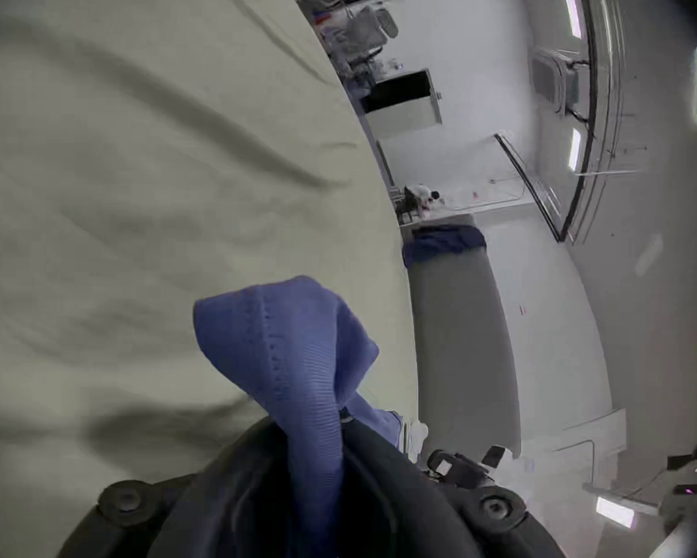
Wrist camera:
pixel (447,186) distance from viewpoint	818 centimeters.
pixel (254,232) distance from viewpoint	22 centimeters.
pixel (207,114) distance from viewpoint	17 centimeters.
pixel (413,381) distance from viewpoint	104 centimeters.
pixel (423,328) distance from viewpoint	133 centimeters.
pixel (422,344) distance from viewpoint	129 centimeters.
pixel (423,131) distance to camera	658 centimeters.
